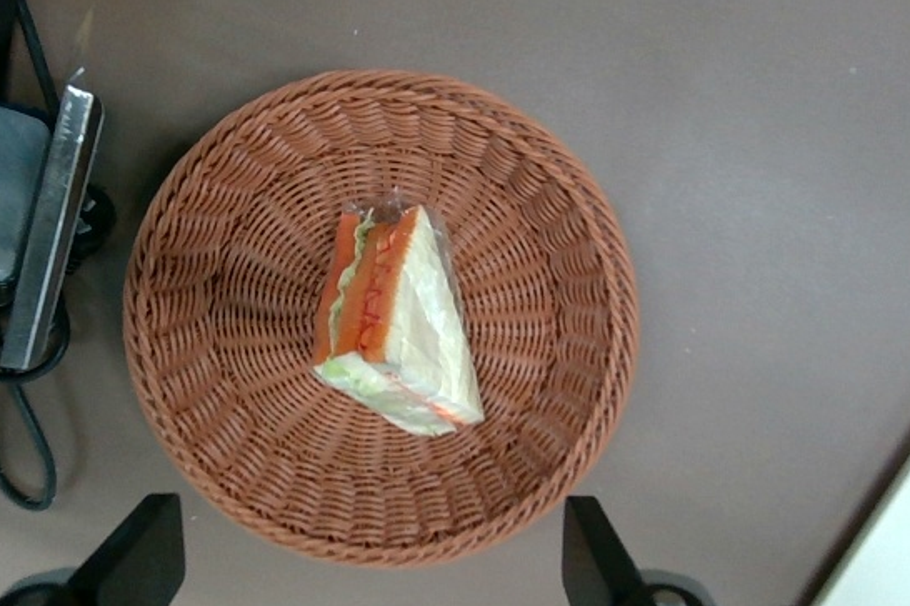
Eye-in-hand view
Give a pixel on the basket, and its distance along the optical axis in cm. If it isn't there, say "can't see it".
(555, 222), 37 cm

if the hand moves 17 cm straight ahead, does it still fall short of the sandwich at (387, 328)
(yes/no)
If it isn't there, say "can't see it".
no

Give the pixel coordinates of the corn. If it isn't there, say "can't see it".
can't see it

